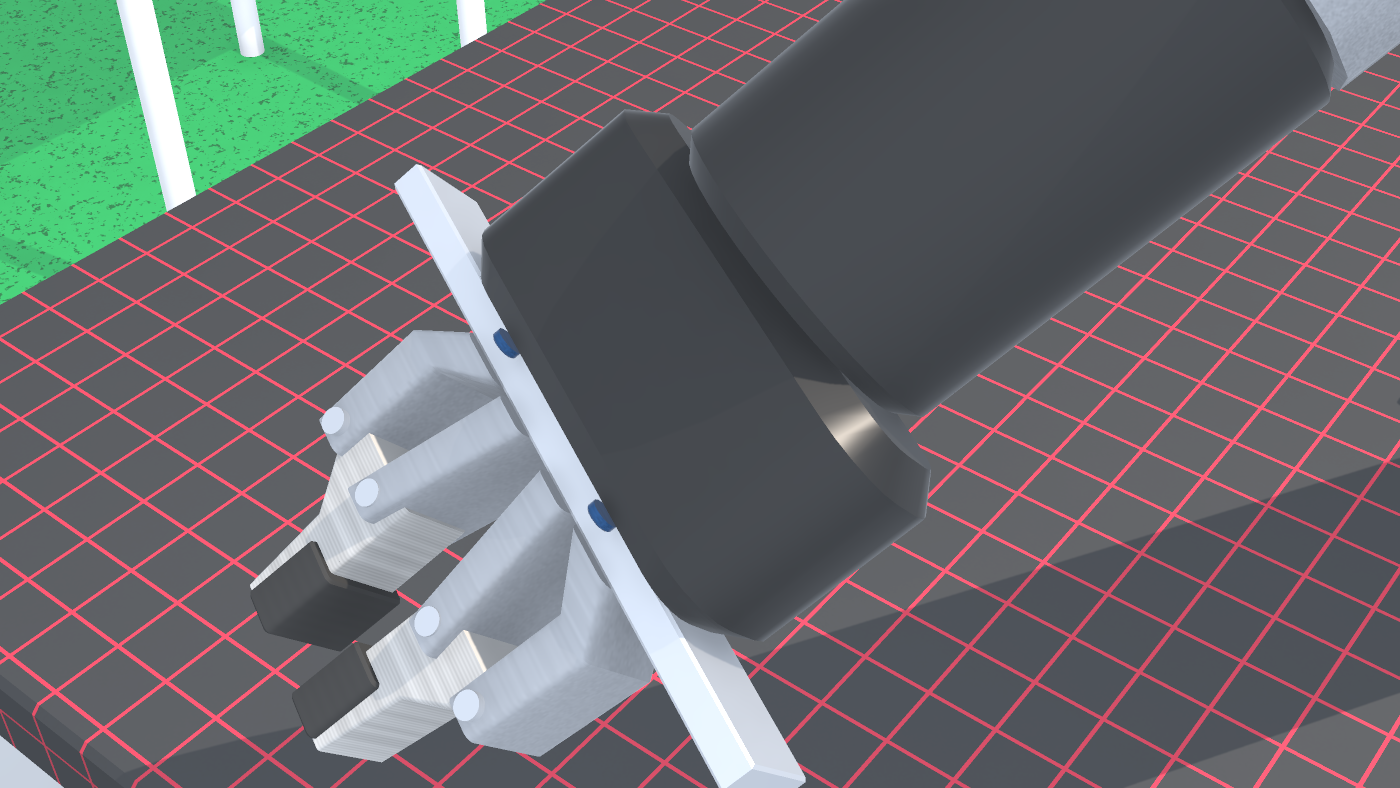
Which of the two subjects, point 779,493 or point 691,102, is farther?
point 691,102

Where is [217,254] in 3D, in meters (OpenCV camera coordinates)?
(-0.148, -0.043, 0.537)

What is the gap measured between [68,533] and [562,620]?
24.2cm

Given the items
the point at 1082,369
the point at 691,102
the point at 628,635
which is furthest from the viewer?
the point at 691,102

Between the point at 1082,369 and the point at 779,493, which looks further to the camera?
the point at 1082,369

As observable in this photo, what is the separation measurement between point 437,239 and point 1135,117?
0.377ft

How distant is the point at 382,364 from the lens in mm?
278

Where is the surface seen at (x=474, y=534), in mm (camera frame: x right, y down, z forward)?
(-57, 36, 443)

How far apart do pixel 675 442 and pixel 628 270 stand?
2.8 centimetres

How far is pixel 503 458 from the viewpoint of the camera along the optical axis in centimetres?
26.6

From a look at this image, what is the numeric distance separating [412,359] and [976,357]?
9.0 cm

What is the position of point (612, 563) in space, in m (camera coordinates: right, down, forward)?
(-0.012, 0.024, 0.249)

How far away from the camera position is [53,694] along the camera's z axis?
15.89 inches

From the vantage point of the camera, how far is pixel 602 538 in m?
0.251

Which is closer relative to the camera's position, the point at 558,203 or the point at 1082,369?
the point at 558,203

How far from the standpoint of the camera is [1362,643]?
414 mm

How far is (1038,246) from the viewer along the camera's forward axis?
23.1cm

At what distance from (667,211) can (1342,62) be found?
0.308 ft

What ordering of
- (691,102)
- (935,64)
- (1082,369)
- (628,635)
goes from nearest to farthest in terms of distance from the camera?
(935,64) < (628,635) < (1082,369) < (691,102)

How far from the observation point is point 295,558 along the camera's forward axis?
0.275 meters

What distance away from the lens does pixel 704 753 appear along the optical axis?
23.3 centimetres

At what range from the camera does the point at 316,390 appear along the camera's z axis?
48.7 centimetres

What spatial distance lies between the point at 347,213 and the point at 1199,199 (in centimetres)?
36.3
